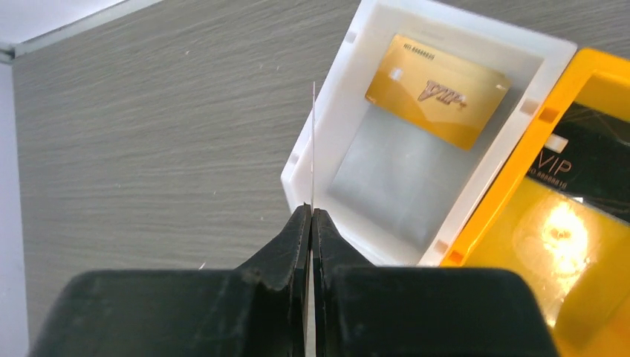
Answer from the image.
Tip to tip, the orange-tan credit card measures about 9 cm.
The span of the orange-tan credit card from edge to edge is 5 cm.
